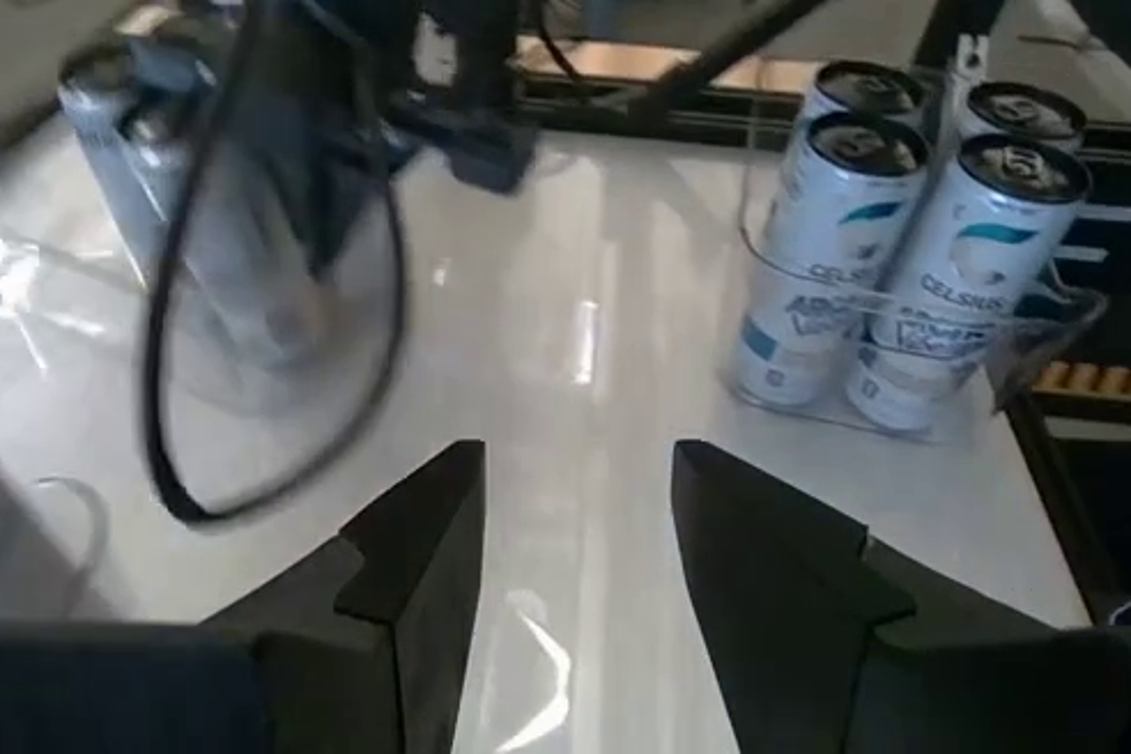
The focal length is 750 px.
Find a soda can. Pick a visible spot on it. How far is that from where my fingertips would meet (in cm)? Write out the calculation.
Where the fingertips would meet: at (591, 477), depth ≈ 11.0 cm
Soda can: at (1014, 109), depth ≈ 36.2 cm
Forward = object depth − fingertip depth = 36.2 − 11.0 = 25.2 cm
Right of the fingertips ≈ 23.1 cm
Down from the fingertips ≈ -13.6 cm
Distance = √(forward² + right² + down²) = √(25.2² + 23.1² + (-13.6)²) = 36.8 cm
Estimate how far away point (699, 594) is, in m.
0.095
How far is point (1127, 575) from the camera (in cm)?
36.7
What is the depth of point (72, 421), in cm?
41.8
